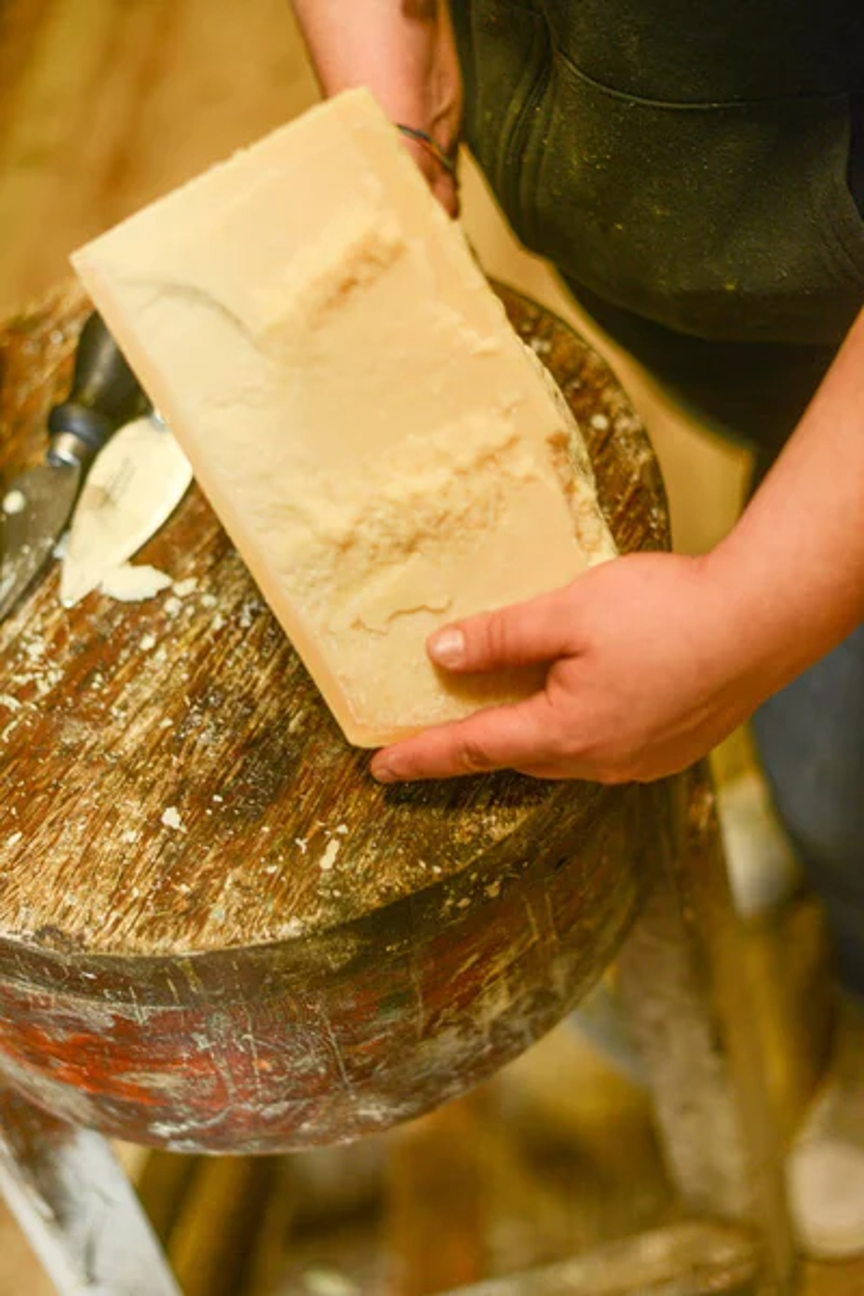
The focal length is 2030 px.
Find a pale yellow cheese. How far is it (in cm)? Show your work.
Pixel: (353, 409)
Opposite edges: (236, 156), (495, 700)
Apparent size = √((495 − 236)² + (700 − 156)²) = 603 px
True size ≈ 24.2 cm
Depth = focal length × true size / apparent size = 2030 × 24.2 / 603 = 81.5 cm
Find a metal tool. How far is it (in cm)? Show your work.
Pixel: (124, 504)
Opposite edges: (65, 605), (167, 426)
Apparent size = √((167 − 65)² + (605 − 426)²) = 206 px
True size ≈ 9.8 cm
Depth = focal length × true size / apparent size = 2030 × 9.8 / 206 = 96.6 cm
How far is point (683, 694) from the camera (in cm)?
78.8
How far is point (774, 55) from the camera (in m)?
0.822
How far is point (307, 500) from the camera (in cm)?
82.0
